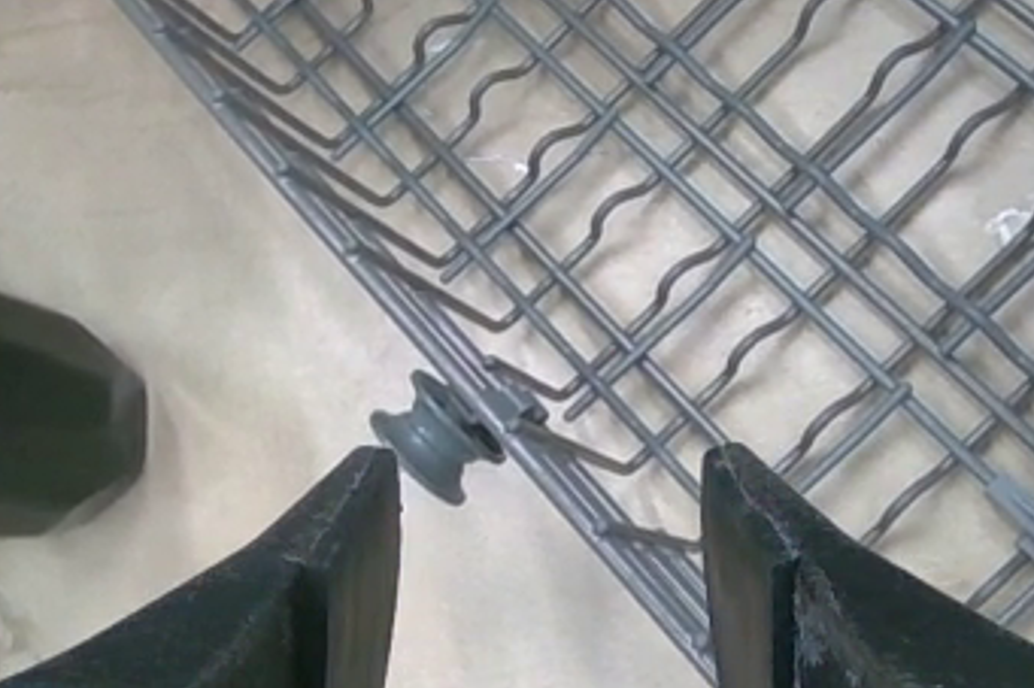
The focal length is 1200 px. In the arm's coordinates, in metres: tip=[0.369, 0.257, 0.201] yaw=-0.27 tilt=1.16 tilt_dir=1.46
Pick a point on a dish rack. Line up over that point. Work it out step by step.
Dish rack: pixel (905, 43)
Spot straight below the gripper: (787, 555)
Error right in the image ≈ 0.041 m
Error up in the image ≈ 0.142 m
Image right, in the arm's axes = (cos(yaw), sin(yaw)) = (cos(-0.27), sin(-0.27)) = (0.964, -0.267)
Image up, in the arm's axes = (-sin(yaw), cos(yaw)) = (0.267, 0.964)
Move = error right × image right + error up × image up = 0.041 × (0.964, -0.267) + 0.142 × (0.267, 0.964) = (0.077, 0.126) m
New position = tip + move = (0.369, 0.257) + (0.077, 0.126) = (0.446, 0.383) m
Length of the move = √(0.077² + 0.126²) = 0.148 m
Lined up before the move (within 0.02 m)? 0.148 ≥ 0.02, so no
